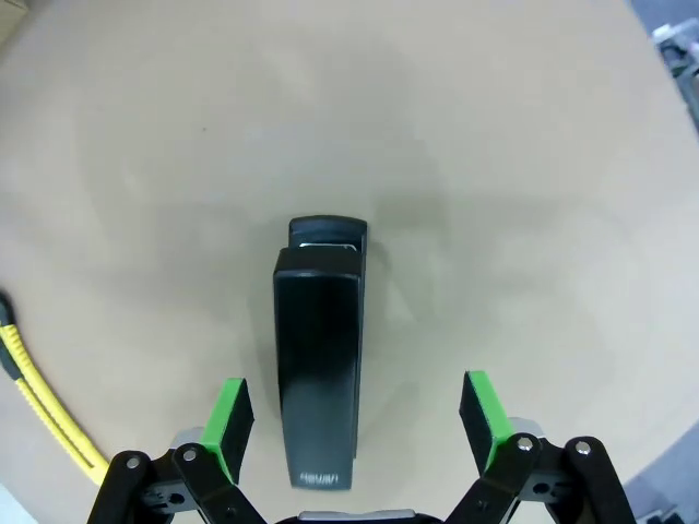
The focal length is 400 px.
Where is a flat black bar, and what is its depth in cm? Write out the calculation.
Pixel: (318, 361)
Opposite edges: (276, 350), (360, 354)
Apparent size = sqrt((360 - 276)^2 + (354 - 350)^2) = 84 px
True size ≈ 2.7 cm
Distance from the camera = focal length * true size / apparent size = 400 * 2.7 / 84 = 12.9 cm
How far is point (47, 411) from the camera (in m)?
0.188
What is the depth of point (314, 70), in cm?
15.1
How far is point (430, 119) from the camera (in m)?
0.154
